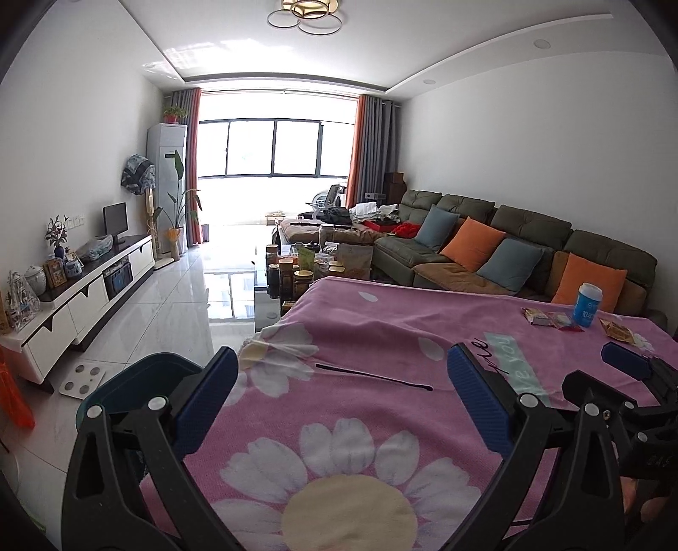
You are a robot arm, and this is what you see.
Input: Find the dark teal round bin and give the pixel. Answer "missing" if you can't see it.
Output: (140, 382)
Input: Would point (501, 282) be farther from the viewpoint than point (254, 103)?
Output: No.
